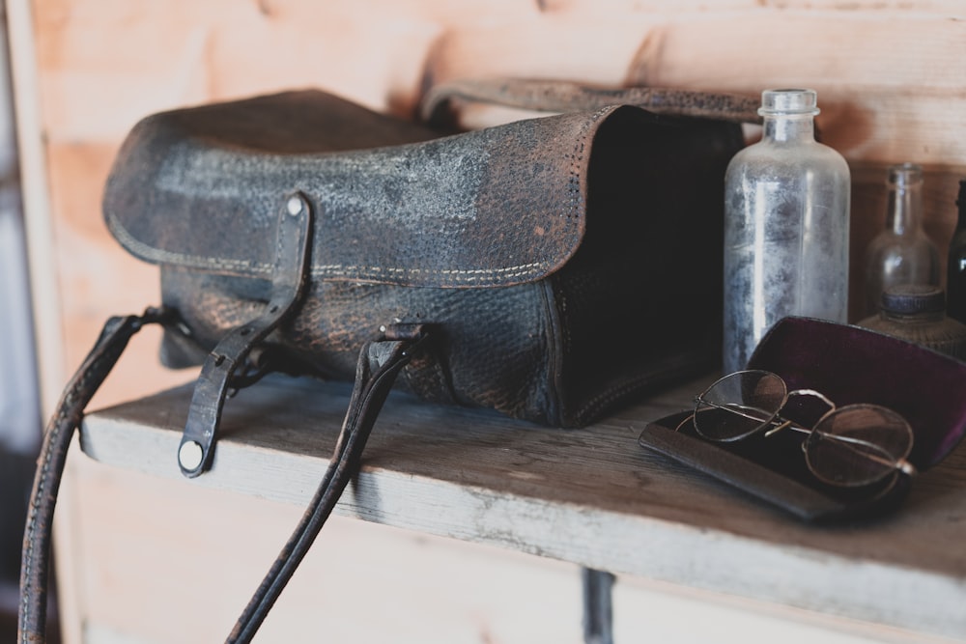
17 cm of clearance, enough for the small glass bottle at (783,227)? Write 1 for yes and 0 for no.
1
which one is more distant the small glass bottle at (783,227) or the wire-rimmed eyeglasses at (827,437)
The small glass bottle
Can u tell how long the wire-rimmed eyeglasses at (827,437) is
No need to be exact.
12 cm
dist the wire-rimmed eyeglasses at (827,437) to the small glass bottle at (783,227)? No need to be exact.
17 cm
